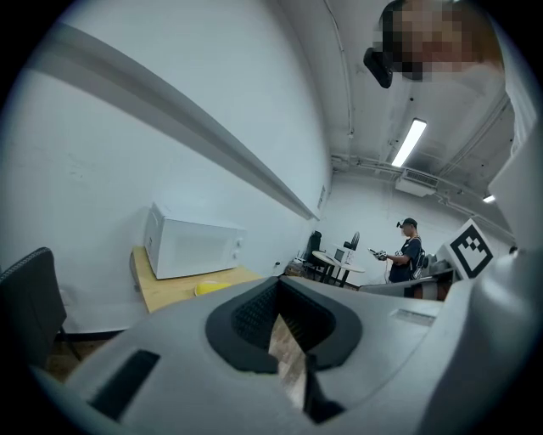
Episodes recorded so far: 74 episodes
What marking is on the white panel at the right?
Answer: It has a black and white square marker pattern, like a fiducial tag.
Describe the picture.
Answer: A fisheye view from a gripper shows a white-walled room with a white microwave-like box on a wooden table, a person close by at the upper right, and another person standing in the background holding a device.
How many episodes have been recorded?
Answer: So far, 74 episodes have been recorded.
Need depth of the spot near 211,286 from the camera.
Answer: 1.4 ft
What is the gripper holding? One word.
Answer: Nothing
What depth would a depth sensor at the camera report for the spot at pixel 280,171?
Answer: 4.0 ft
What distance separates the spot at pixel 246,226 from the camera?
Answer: 4.1 ft
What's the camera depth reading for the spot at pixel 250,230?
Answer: 4.3 ft
